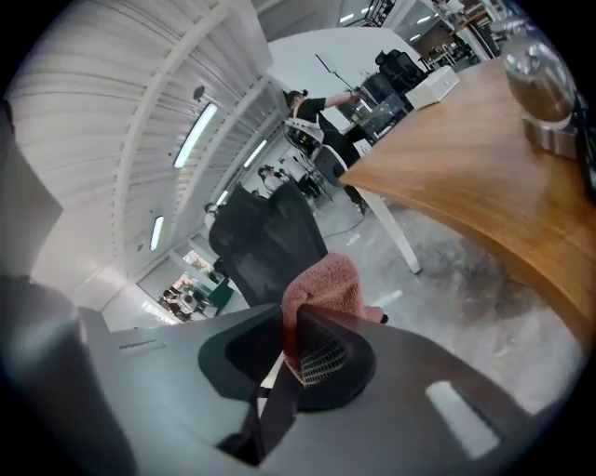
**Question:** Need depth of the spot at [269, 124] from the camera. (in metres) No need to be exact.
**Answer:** 3.94 metres

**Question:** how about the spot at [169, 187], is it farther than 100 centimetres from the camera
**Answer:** yes

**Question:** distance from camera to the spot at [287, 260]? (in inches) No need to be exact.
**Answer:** 19 inches

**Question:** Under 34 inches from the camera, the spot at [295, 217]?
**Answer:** yes

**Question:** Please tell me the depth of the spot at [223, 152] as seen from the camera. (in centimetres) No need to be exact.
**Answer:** 352 centimetres

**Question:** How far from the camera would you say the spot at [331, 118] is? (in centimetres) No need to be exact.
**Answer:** 205 centimetres

